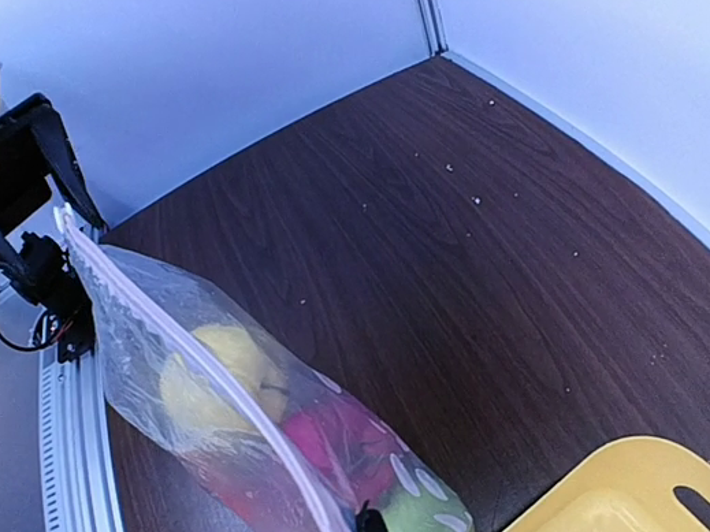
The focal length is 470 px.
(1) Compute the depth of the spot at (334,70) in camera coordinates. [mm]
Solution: 786
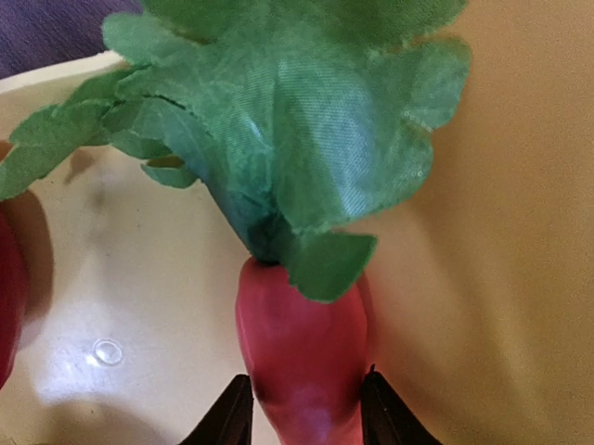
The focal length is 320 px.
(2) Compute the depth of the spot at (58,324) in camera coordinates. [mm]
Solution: 90
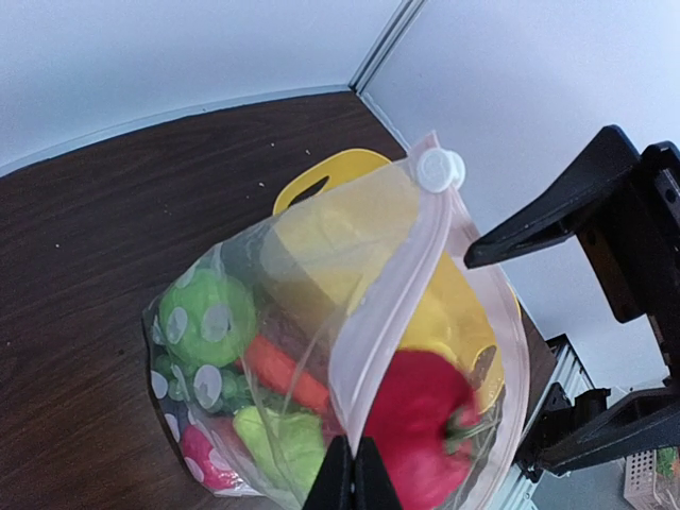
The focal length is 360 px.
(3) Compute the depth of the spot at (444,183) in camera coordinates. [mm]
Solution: 120
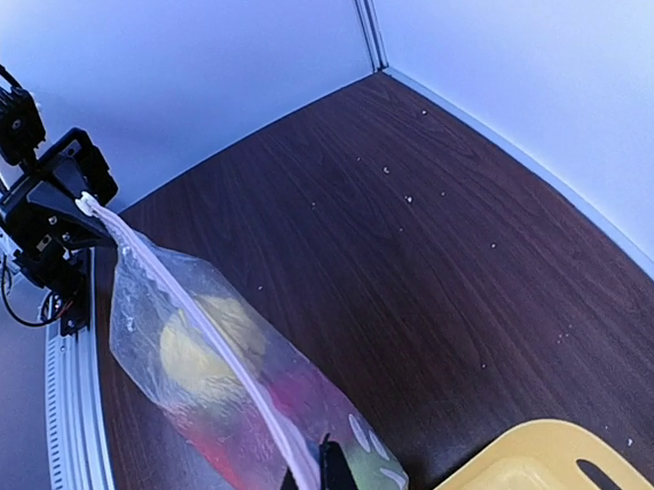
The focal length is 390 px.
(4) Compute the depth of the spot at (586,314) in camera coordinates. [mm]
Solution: 360
